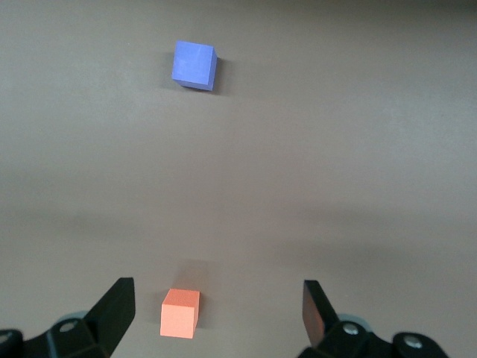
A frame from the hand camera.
gripper moves left: farther from the orange block located at (179, 313)? Reply YES or NO.
NO
Is the blue block located at (194, 65) out of reach for the gripper fingertips if they can only go 0.74 m in a straight line? Reply YES or NO.
NO
On the screen, to get to the orange block located at (179, 313), which vertical direction does the blue block located at (194, 65) need to take?
down
